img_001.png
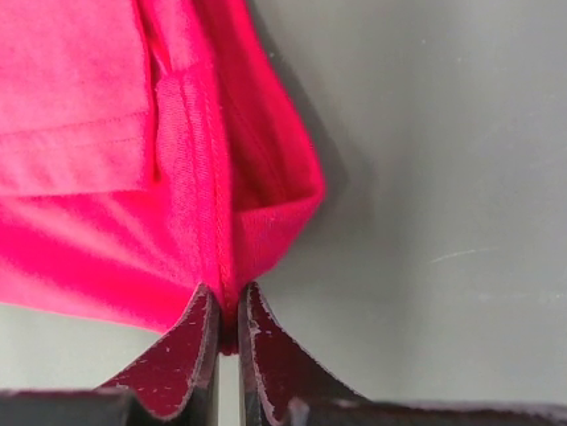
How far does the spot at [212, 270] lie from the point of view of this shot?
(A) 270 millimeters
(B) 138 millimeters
B
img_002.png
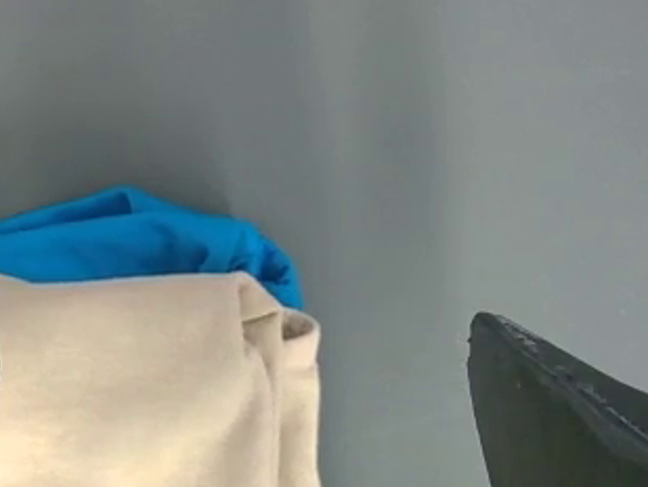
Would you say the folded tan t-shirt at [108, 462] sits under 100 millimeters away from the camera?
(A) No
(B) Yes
A
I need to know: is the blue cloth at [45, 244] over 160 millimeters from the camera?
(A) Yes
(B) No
A
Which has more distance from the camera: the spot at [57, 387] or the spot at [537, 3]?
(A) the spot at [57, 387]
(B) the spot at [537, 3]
B
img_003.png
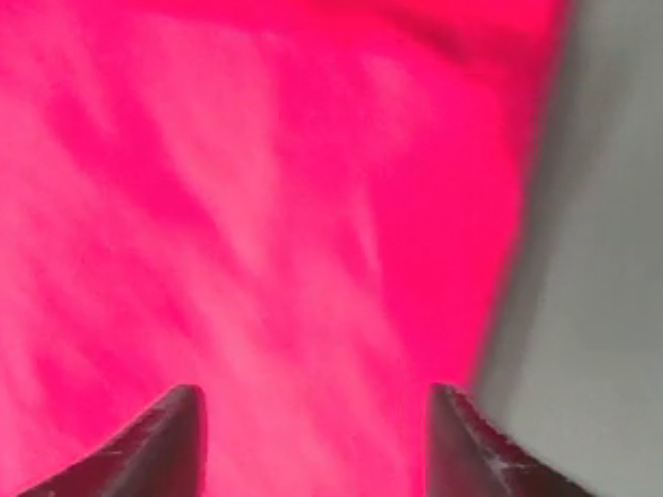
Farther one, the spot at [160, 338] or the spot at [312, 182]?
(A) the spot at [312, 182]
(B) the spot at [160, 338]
B
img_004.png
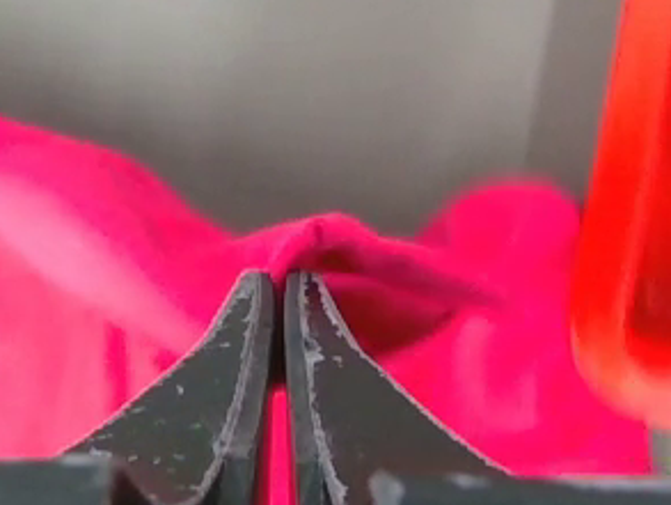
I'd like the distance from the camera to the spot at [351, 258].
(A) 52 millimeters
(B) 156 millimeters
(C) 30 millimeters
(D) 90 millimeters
B
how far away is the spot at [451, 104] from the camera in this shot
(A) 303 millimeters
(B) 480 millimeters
A
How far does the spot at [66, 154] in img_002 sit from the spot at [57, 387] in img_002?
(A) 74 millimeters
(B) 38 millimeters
A
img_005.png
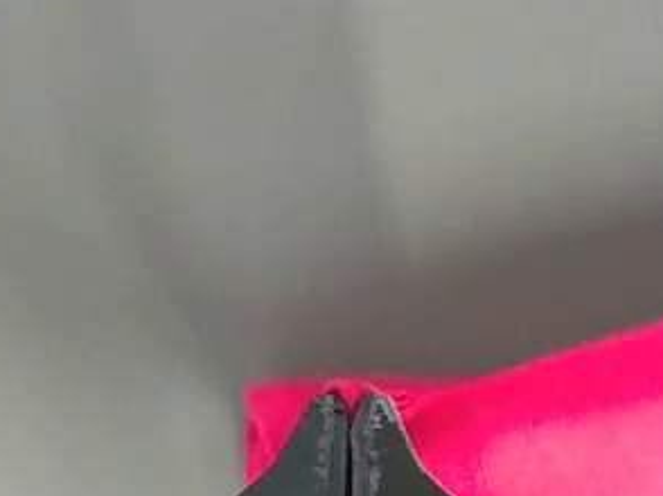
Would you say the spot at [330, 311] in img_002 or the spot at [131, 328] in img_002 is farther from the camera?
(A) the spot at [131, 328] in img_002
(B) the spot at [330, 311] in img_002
B
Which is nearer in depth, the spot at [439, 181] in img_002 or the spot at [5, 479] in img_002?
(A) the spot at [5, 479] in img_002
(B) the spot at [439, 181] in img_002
A
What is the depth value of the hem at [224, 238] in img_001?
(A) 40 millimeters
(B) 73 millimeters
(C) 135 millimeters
C
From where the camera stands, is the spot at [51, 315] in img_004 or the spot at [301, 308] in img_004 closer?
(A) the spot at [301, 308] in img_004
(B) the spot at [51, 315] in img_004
A
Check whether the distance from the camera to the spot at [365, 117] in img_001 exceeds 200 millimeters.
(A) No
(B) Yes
A
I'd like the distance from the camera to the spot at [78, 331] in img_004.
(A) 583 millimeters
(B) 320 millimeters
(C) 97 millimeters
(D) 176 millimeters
B
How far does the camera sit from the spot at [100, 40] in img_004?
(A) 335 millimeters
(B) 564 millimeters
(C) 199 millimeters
A
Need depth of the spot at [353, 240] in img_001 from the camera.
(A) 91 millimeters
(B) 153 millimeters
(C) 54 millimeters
B
